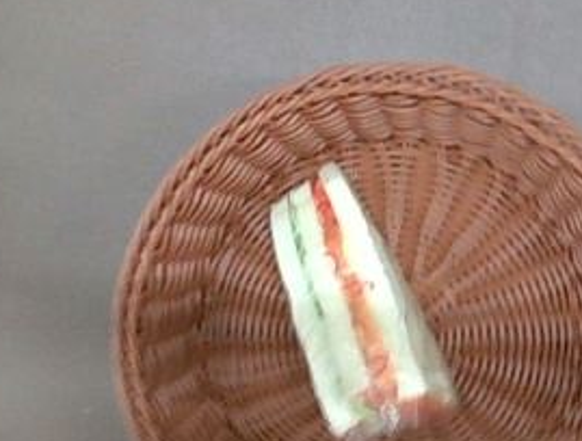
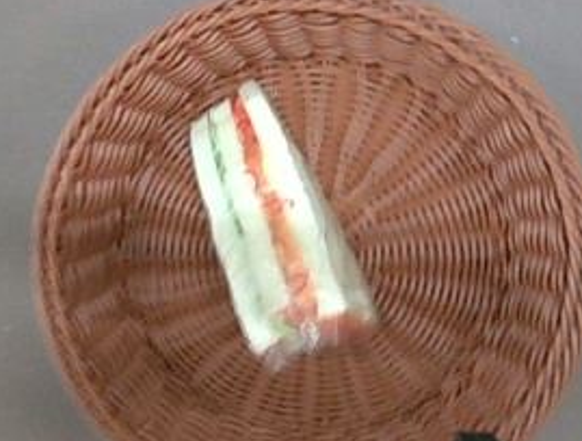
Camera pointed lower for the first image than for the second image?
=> no
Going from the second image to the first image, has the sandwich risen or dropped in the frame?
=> dropped
